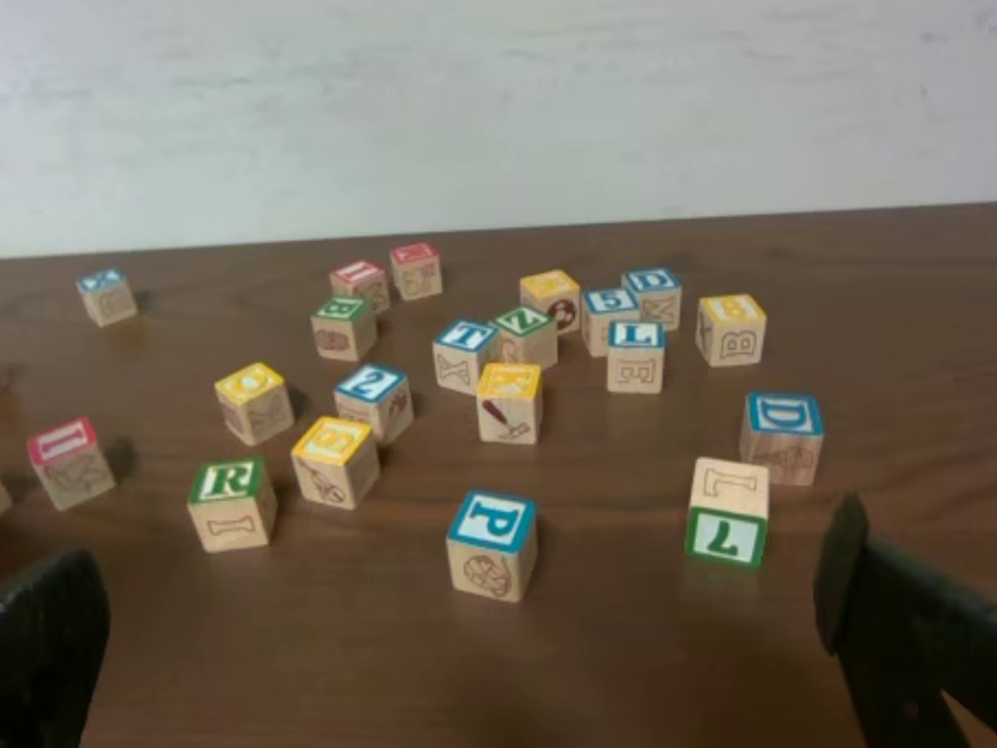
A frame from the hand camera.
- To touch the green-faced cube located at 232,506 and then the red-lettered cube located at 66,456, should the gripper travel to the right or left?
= left
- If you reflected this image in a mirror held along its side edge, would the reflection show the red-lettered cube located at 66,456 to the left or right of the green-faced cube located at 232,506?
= right
